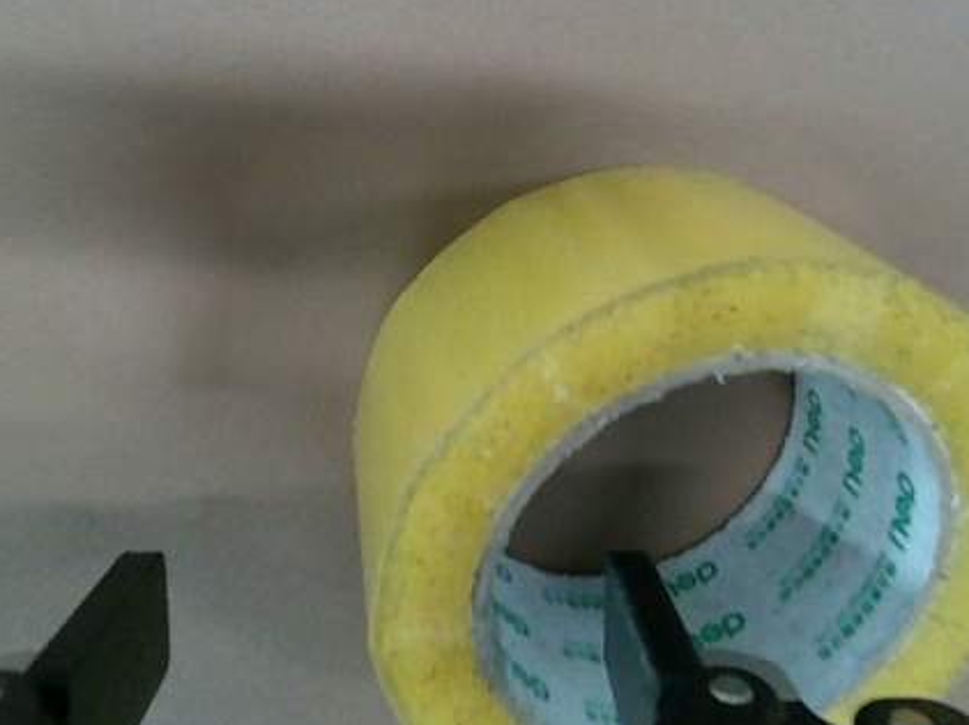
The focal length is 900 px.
| the glossy yellowish tape at (620, 284) in-plane end effector correction (millimetres; count right and up as positive) | 34, 61 |
| range to the glossy yellowish tape at (620, 284) (millimetres) | 116 |
